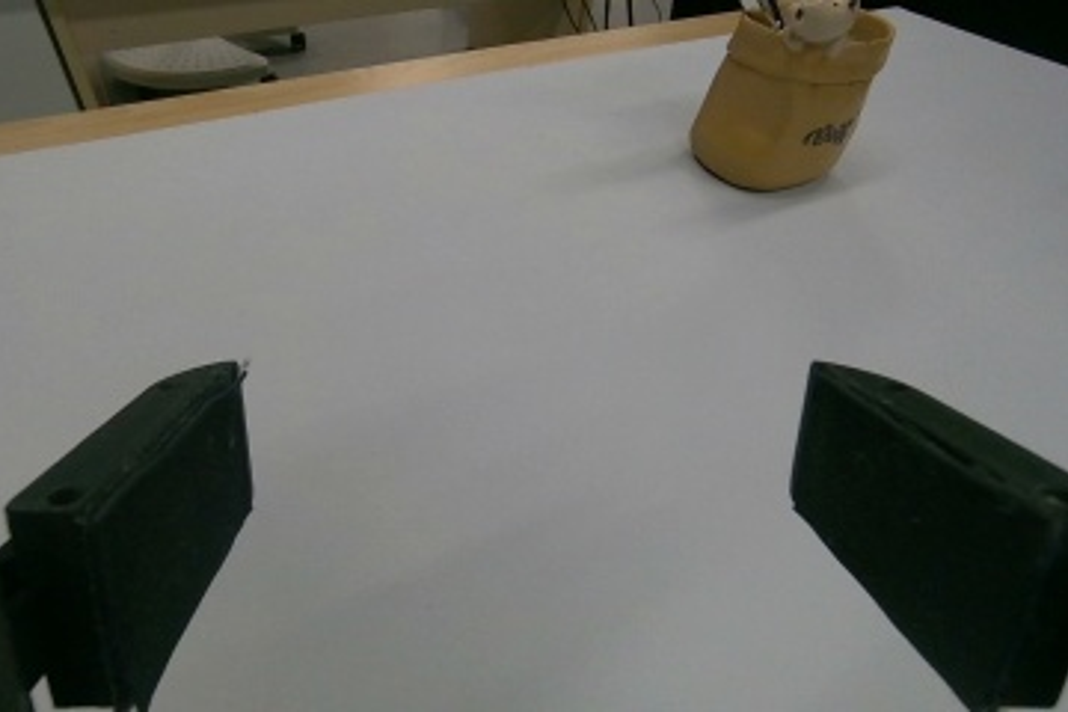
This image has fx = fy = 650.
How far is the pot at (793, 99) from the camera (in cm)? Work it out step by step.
Actual size ≈ 7.5 cm
Opposite edges: (722, 63), (855, 122)
Size in pixels = √((855 - 722)² + (122 - 63)²) = 145 px
Distance from the camera = focal length × actual size / size in pixels = 650 × 7.5 / 145 = 33.6 cm
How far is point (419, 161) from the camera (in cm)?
36.7
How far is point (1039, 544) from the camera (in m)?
0.058
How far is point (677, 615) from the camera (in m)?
0.183
